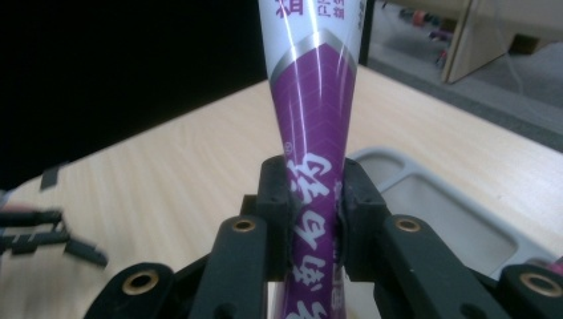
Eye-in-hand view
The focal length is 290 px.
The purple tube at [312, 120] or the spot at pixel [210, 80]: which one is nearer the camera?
The purple tube at [312, 120].

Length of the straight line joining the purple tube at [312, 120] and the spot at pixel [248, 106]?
Around 42.3 centimeters.

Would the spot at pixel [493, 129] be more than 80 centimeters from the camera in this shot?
No.

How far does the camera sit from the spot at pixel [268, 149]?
Around 40.6 centimeters.

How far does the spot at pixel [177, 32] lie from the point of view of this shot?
Around 66.1 centimeters.

